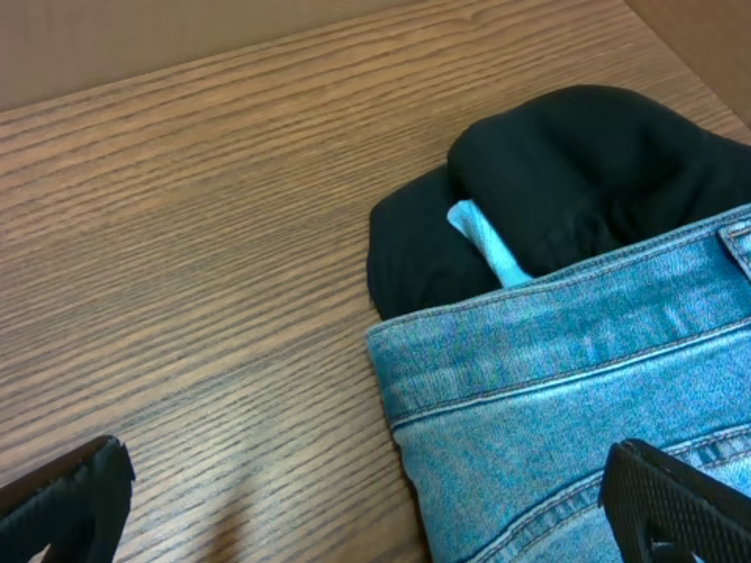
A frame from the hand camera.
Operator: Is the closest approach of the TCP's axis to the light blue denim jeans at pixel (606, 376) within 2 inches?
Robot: no
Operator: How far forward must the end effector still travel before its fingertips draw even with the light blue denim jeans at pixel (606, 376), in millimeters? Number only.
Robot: 75
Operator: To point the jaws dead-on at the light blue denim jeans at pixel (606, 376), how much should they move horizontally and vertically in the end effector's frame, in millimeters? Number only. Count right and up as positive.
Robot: [83, -33]
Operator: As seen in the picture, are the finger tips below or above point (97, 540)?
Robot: above
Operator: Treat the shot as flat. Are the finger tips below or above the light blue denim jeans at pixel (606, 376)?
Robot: below
